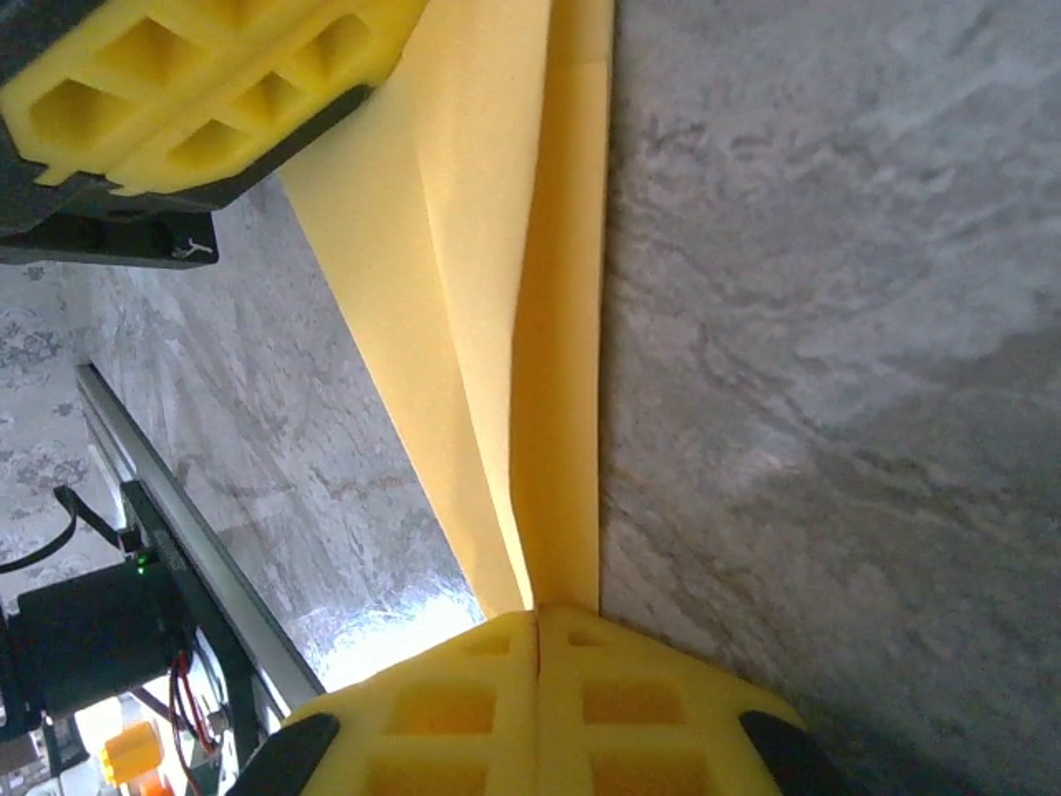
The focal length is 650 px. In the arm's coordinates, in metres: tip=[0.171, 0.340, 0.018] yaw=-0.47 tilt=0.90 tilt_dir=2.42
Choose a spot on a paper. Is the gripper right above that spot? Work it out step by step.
Paper: pixel (451, 203)
Spot straight below the gripper: (559, 633)
Offset right in the image ≈ -0.013 m
Offset up in the image ≈ 0.062 m
Image right, in the arm's axes = (cos(yaw), sin(yaw)) = (cos(-0.47), sin(-0.47)) = (0.892, -0.453)
Image up, in the arm's axes = (-sin(yaw), cos(yaw)) = (0.453, 0.892)
Move = offset right * image right + offset up * image up = -0.013 * (0.892, -0.453) + 0.062 * (0.453, 0.892) = (0.016, 0.061) m
Goal = tip + move = (0.171, 0.340) + (0.016, 0.061) = (0.187, 0.401) m
Length of the move = sqrt(0.016^2 + 0.061^2) = 0.063 m
Lined up (within 0.02 m)? 0.063 >= 0.02, so no
